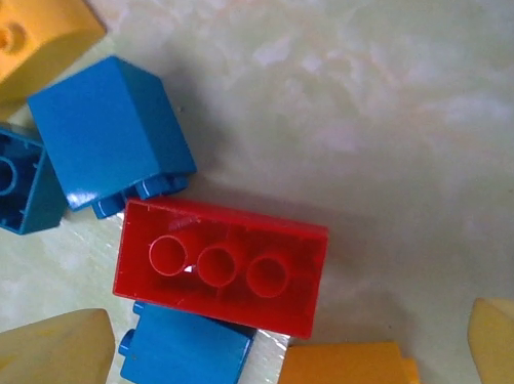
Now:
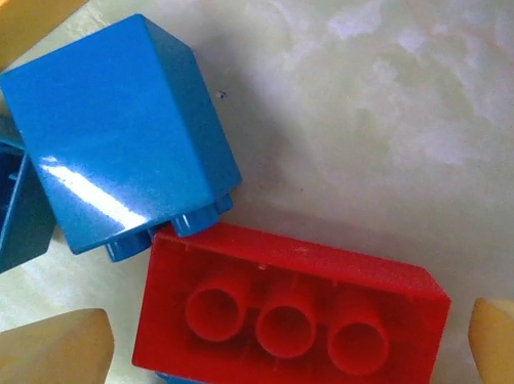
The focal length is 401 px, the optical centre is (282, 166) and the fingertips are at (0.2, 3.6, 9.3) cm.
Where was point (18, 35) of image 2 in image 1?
[41, 73]
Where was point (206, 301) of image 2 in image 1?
[163, 247]
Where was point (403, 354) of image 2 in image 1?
[300, 284]
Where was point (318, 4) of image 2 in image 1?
[245, 42]
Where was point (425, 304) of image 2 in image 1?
[311, 243]
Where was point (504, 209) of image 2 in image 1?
[388, 184]
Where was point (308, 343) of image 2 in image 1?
[233, 275]
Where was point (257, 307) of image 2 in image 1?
[197, 250]
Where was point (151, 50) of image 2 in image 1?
[121, 78]
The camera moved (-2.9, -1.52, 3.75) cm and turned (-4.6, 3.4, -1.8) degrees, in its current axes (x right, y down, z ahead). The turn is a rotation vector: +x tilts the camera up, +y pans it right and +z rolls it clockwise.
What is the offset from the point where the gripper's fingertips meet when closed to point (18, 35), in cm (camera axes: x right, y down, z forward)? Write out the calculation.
Match in image 1: (41, 73)
Lens distortion: small
Corrected for the turn = (41, 73) rotated by (4.6, -3.4, 1.8) degrees = (5, 25)
Shift in x = 5 - 18 = -13 px
Pixels from centre = 5 - 282 = -277 px
Depth = (focal length * move right - pixels from centre * move ahead) / shift = (401 * (-2.9) - (-277) * 3.75) / (-13) = (-1162.9 - (-1038.75)) / (-13) = -124.15 / (-13) = 9.6 cm
Right of the camera = (x - centre x) * depth / focal length = (18 - 282) * 9.6 / 401 = -6.3 cm
Down from the camera = (y - centre y) * depth / focal length = (35 - 166) * 9.6 / 401 = -3.1 cm
From the fingertips = (right, down, depth) - fingertips = (-6.3, -3.1, 9.6) - (0.2, 3.6, 9.3) = (-6.5, -6.7, 0.3) cm
Would closing now pinch that exact spot? no
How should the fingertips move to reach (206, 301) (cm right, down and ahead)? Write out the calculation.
Match in image 1: (163, 247)
Lens distortion: small
Corrected for the turn = (163, 247) rotated by (4.6, -3.4, 1.8) degrees = (136, 211)
Shift in y = 211 - 301 = -90 px
Pixels from centre = 211 - 166 = 45 px
Depth = (focal length * move down - pixels from centre * move ahead) / shift = (401 * (-1.52) - 45 * 3.75) / (-90) = (-609.52 - 168.75) / (-90) = -778.27 / (-90) = 8.6 cm
Right of the camera = (x - centre x) * depth / focal length = (206 - 282) * 8.6 / 401 = -1.6 cm
Down from the camera = (y - centre y) * depth / focal length = (301 - 166) * 8.6 / 401 = 2.9 cm
From the fingertips = (right, down, depth) - fingertips = (-1.6, 2.9, 8.6) - (0.2, 3.6, 9.3) = (-1.8, -0.7, -0.7) cm
Would closing now pinch that exact spot? yes
